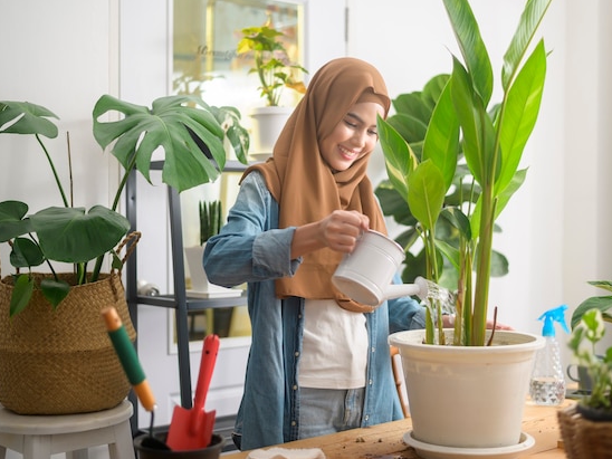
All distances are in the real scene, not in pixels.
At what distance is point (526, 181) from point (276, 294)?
2.32 metres

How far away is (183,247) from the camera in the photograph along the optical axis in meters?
2.65

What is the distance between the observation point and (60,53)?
244 centimetres

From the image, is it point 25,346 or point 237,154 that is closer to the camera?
point 25,346

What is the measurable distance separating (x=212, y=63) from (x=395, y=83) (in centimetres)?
85

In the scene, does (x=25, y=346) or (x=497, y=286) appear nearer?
(x=25, y=346)

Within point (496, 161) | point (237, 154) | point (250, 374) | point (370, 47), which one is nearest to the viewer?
point (496, 161)

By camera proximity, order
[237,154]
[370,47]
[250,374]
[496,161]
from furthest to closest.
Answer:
[370,47], [237,154], [250,374], [496,161]

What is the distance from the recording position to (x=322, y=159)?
175 cm

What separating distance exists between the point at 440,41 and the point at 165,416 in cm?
194

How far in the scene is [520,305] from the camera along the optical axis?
3602 mm

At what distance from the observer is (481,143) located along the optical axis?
1125 millimetres

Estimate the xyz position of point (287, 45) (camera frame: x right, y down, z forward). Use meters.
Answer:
(-0.07, -0.70, 2.94)

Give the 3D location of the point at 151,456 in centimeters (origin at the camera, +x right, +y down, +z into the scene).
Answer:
(-16, 24, 81)

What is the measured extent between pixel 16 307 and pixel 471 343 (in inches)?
43.9

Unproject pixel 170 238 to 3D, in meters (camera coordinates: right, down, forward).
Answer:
(-0.47, 0.03, 2.67)

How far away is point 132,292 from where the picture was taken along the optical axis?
254 centimetres

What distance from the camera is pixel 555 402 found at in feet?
5.47

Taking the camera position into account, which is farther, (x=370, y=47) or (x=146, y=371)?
(x=370, y=47)

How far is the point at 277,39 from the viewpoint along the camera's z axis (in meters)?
2.88

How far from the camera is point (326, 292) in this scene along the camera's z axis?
1.64 m

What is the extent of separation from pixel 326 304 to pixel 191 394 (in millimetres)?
918

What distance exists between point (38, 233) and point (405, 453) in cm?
98
